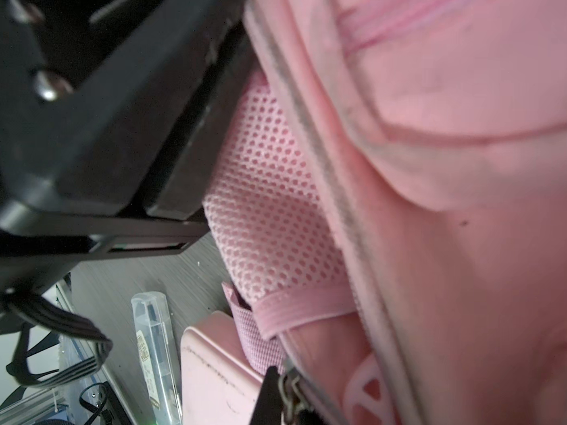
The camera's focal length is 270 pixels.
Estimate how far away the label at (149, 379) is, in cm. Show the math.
Physical size ~ 7.3 cm
Edges: (138, 330), (156, 408)
Size in pixels = sqrt((156 - 138)**2 + (408 - 330)**2) = 80 px
Distance from the camera = focal length * physical size / size in pixels = 270 * 7.3 / 80 = 24.6 cm
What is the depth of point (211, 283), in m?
0.202
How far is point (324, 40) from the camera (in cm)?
5.8
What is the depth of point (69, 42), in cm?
6.2
